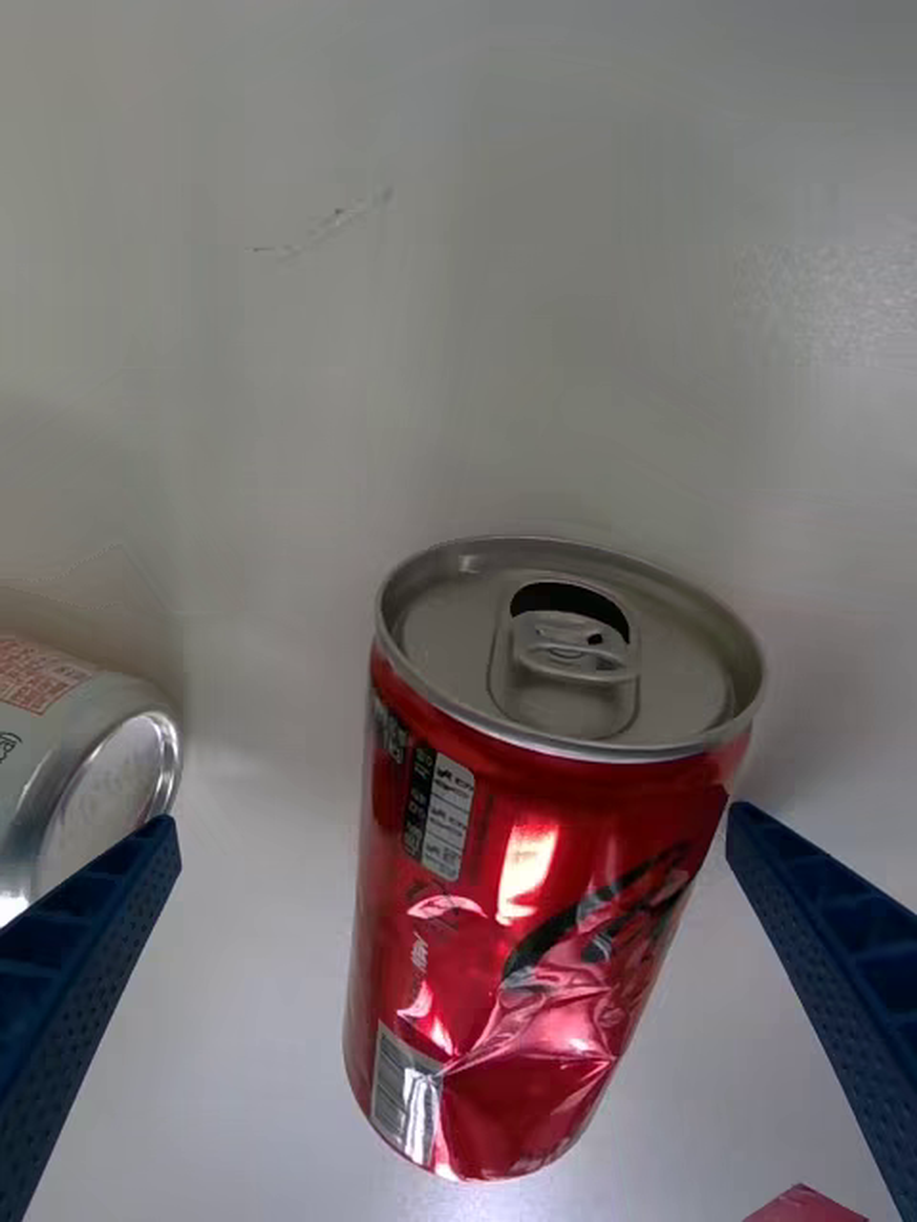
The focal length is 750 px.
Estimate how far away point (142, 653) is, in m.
0.17
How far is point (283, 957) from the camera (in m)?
0.20
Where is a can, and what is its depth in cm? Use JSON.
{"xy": [543, 783], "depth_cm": 8.4}
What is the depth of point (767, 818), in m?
0.13
